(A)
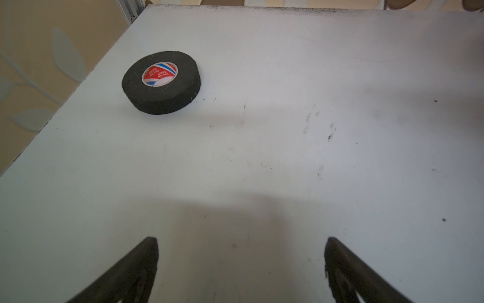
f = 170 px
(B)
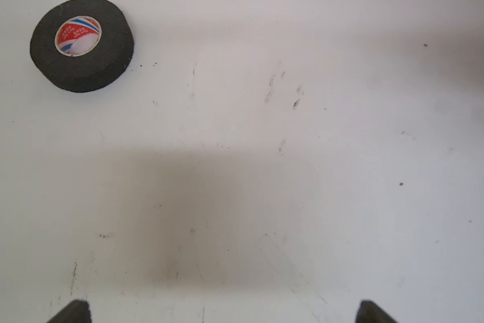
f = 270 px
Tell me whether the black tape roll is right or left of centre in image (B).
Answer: left
